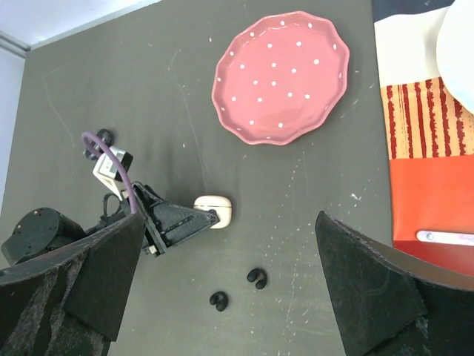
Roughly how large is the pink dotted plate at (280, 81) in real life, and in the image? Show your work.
Real span: about 19.4 cm
Edges: (239, 137), (321, 18)
Span in the image = sqrt((321 - 239)^2 + (137 - 18)^2) = 145 px
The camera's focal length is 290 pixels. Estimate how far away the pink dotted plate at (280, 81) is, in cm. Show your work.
Depth = focal length * real span / span in the image = 290 * 19.4 / 145 = 38.8 cm
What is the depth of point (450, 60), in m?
0.303
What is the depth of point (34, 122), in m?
0.678
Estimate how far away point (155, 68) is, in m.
0.535
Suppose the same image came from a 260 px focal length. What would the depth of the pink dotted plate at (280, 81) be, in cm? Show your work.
Depth = focal length * real span / span in the image = 260 * 19.4 / 145 = 34.8 cm
